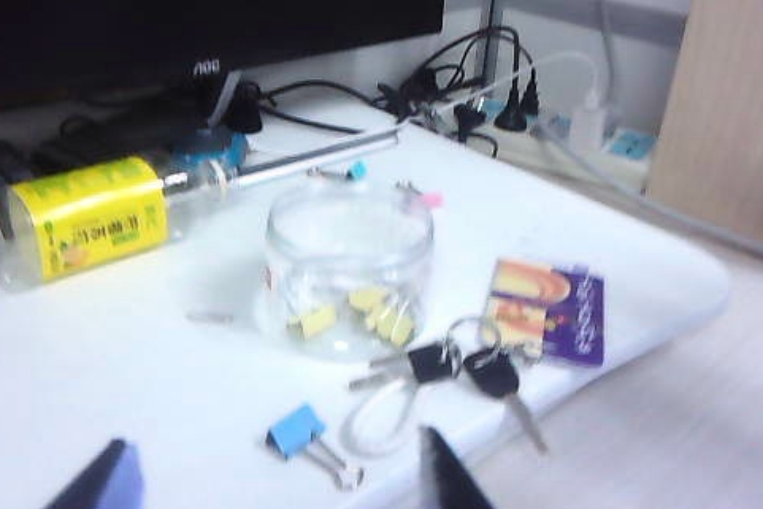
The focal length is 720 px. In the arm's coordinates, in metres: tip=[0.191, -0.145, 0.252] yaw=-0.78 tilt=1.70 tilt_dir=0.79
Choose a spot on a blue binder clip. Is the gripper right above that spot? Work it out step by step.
Blue binder clip: at (294, 436)
Spot straight below the gripper: below the picture
Offset right in the picture ≈ -0.013 m
Offset up in the picture ≈ 0.199 m
Picture right, in the arm's axes = (cos(yaw), sin(yaw)) = (cos(-0.78), sin(-0.78)) = (0.711, -0.703)
Picture up, in the arm's axes = (-sin(yaw), cos(yaw)) = (0.703, 0.711)
Move = offset right * picture right + offset up * picture up = -0.013 * (0.711, -0.703) + 0.199 * (0.703, 0.711) = (0.131, 0.151) m
Goal = tip + move = (0.191, -0.145) + (0.131, 0.151) = (0.322, 0.006) m
Length of the move = sqrt(0.131^2 + 0.151^2) = 0.200 m
Lined up (within 0.02 m)? 0.200 >= 0.02, so no
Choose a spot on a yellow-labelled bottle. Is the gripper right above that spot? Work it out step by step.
Yellow-labelled bottle: at (51, 227)
Spot straight below the gripper: below the picture
Offset right in the picture ≈ -0.171 m
Offset up in the picture ≈ 0.323 m
Picture right, in the arm's axes = (cos(yaw), sin(yaw)) = (cos(-0.78), sin(-0.78)) = (0.711, -0.703)
Picture up, in the arm's axes = (-sin(yaw), cos(yaw)) = (0.703, 0.711)
Move = offset right * picture right + offset up * picture up = -0.171 * (0.711, -0.703) + 0.323 * (0.703, 0.711) = (0.105, 0.350) m
Goal = tip + move = (0.191, -0.145) + (0.105, 0.350) = (0.296, 0.205) m
Length of the move = sqrt(0.105^2 + 0.350^2) = 0.365 m
Lined up (within 0.02 m)? 0.365 >= 0.02, so no
